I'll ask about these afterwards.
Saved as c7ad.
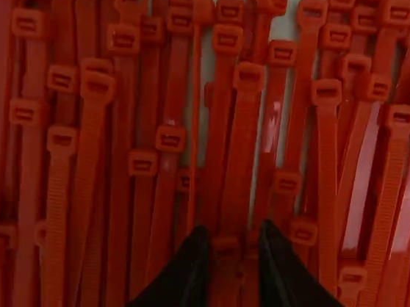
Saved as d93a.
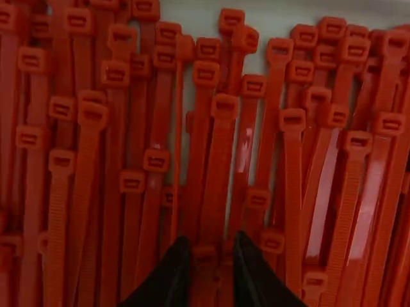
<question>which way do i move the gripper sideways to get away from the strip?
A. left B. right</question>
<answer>B.</answer>
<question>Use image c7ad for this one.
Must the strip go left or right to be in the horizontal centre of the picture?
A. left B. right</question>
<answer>B.</answer>
